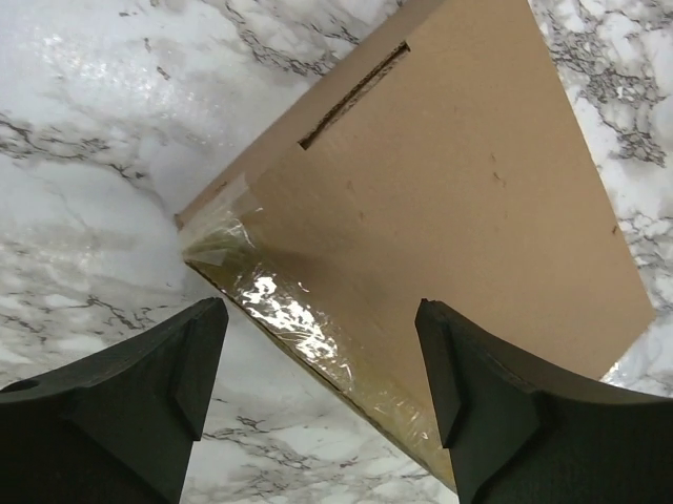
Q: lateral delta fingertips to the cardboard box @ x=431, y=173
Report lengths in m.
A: right by 0.048 m
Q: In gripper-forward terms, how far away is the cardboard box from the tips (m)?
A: 0.065 m
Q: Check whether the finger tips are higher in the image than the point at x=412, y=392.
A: yes
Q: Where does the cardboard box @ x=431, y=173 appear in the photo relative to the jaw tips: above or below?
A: above
